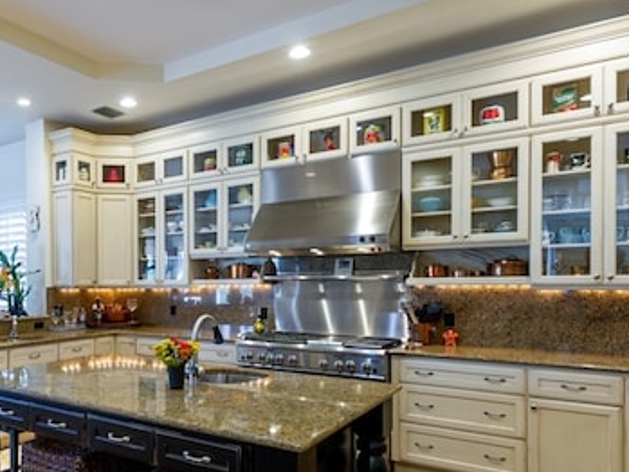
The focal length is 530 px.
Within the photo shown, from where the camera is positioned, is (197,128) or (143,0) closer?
(143,0)

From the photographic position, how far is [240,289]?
513 centimetres

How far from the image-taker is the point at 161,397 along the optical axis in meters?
2.22

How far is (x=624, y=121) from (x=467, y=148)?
0.90 m

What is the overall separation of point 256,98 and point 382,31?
1590 mm

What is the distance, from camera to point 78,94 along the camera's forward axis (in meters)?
4.69

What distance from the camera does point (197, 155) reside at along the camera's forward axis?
5.18 meters

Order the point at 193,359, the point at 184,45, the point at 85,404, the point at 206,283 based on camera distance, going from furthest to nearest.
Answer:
the point at 206,283 → the point at 184,45 → the point at 193,359 → the point at 85,404

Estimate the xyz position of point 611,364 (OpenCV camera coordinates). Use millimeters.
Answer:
(1689, 762, 3229)

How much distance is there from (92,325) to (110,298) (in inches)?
15.3

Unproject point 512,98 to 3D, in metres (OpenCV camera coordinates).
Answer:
(1.33, -0.92, 3.96)

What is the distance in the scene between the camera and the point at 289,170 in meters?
4.65

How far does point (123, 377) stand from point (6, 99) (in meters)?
3.40

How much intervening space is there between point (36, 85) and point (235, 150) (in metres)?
1.78

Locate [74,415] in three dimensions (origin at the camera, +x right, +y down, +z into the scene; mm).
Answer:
(-1070, 796, 2178)

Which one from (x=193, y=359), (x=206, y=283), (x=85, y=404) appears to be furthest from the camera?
(x=206, y=283)

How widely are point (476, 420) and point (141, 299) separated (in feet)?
12.6

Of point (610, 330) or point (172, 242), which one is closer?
point (610, 330)

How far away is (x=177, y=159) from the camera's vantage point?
528 cm

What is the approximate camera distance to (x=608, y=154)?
3.57 m

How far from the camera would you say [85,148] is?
5.37 m

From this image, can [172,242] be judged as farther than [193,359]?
Yes

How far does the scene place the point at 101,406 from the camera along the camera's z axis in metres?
2.05
